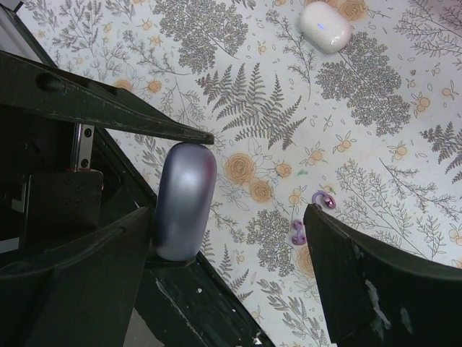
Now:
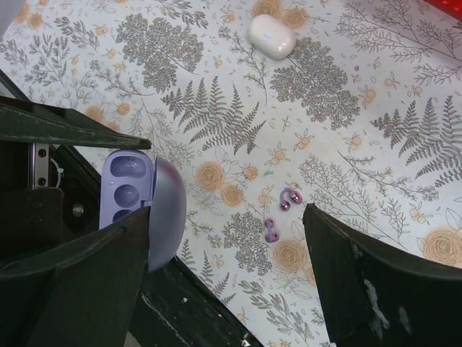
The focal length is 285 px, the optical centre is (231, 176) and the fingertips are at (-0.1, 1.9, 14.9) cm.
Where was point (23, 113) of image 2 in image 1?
[90, 94]
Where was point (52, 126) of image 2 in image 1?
[119, 110]
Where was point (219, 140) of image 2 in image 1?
[254, 132]
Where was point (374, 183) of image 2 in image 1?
[414, 197]
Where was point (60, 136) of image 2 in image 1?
[127, 123]
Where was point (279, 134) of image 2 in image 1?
[318, 134]
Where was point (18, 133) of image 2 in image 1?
[83, 115]
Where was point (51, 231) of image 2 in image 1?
[89, 216]
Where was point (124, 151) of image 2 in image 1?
[187, 144]
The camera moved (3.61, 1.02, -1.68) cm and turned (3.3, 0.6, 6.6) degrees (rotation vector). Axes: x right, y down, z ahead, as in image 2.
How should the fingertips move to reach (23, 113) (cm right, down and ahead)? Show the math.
In image 1: (90, 94)
Lens distortion: small
Without the rotation = (90, 94) rotated by (-3.3, -0.6, -6.6) degrees = (81, 128)
Shift in x = 81 - 23 = 58 px
Pixels from centre = 81 - 231 = -150 px
Depth = (focal length * move right - pixels from centre * move ahead) / shift = (285 * 3.61 - (-150) * (-1.68)) / 58 = (1028.85 - 252) / 58 = 776.85 / 58 = 13.4 cm
Right of the camera = (x - centre x) * depth / focal length = (23 - 231) * 13.4 / 285 = -9.8 cm
Down from the camera = (y - centre y) * depth / focal length = (113 - 176) * 13.4 / 285 = -3.0 cm
From the fingertips = (right, down, depth) - fingertips = (-9.8, -3.0, 13.4) - (-0.1, 1.9, 14.9) = (-9.7, -4.9, -1.5) cm
Between the fingers? no
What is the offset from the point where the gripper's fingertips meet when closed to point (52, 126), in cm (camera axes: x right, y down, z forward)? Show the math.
In image 1: (119, 110)
Lens distortion: small
Without the rotation = (119, 110) rotated by (-3.3, -0.6, -6.6) degrees = (111, 140)
Shift in x = 111 - 52 = 59 px
Pixels from centre = 111 - 231 = -120 px
Depth = (focal length * move right - pixels from centre * move ahead) / shift = (285 * 3.61 - (-120) * (-1.68)) / 59 = (1028.85 - 201.6) / 59 = 827.25 / 59 = 14.0 cm
Right of the camera = (x - centre x) * depth / focal length = (52 - 231) * 14.0 / 285 = -8.8 cm
Down from the camera = (y - centre y) * depth / focal length = (126 - 176) * 14.0 / 285 = -2.5 cm
From the fingertips = (right, down, depth) - fingertips = (-8.8, -2.5, 14.0) - (-0.1, 1.9, 14.9) = (-8.7, -4.4, -0.9) cm
Between the fingers? no
